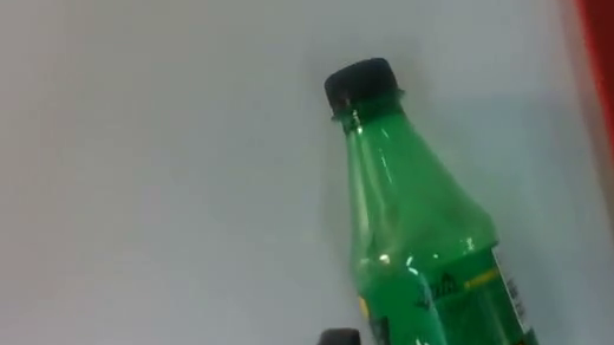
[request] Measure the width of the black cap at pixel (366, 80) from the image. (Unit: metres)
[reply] ~0.016 meters
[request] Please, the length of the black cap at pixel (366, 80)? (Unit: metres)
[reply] ~0.028 meters
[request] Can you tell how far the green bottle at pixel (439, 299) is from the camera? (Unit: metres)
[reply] ~0.255 meters
